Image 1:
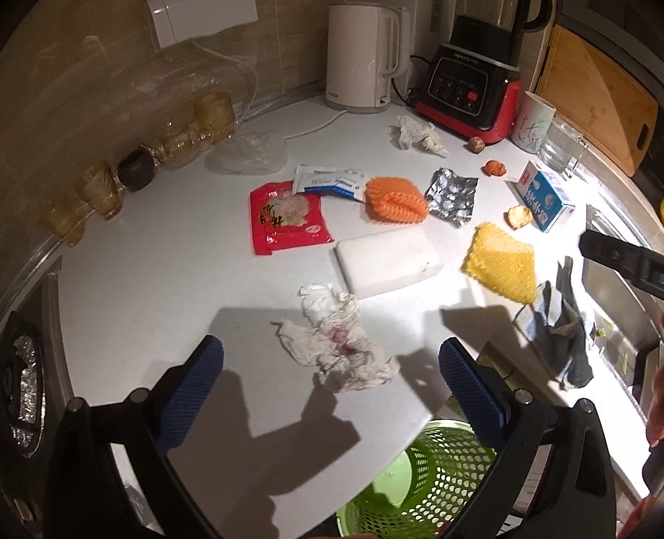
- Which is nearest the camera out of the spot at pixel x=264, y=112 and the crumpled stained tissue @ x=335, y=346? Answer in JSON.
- {"answer": "crumpled stained tissue @ x=335, y=346"}
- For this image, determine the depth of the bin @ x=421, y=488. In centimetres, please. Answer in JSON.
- {"answer_cm": 44.3}
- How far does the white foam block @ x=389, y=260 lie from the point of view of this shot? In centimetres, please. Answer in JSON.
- {"answer_cm": 25.8}
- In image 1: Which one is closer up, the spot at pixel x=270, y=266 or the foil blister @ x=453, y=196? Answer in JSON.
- {"answer": "spot at pixel x=270, y=266"}
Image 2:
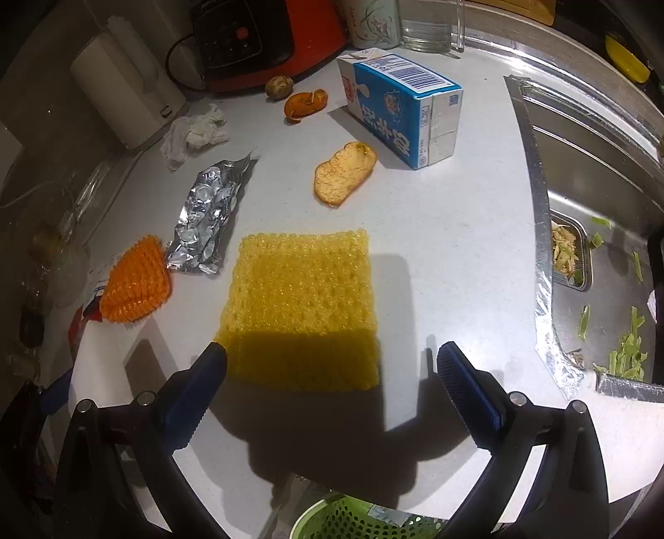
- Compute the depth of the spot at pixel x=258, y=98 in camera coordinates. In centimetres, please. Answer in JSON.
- {"answer_cm": 28.1}
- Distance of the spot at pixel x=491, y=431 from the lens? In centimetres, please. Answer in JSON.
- {"answer_cm": 5.6}
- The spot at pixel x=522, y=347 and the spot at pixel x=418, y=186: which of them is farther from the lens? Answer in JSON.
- {"answer": "spot at pixel x=418, y=186"}
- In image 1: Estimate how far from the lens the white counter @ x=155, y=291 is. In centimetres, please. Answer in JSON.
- {"answer_cm": 25.9}
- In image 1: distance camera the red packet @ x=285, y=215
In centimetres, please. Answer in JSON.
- {"answer_cm": 30.7}
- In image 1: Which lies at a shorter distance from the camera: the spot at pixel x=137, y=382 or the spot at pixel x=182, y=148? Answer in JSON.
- {"answer": "spot at pixel x=137, y=382"}
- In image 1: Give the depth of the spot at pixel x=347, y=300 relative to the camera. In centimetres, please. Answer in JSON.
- {"answer_cm": 25.0}
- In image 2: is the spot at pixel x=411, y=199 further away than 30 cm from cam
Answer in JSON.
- {"answer": false}
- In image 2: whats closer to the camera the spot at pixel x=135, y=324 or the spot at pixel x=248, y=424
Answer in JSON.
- {"answer": "spot at pixel x=248, y=424"}
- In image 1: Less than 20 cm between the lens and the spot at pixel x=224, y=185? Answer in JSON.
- {"answer": false}
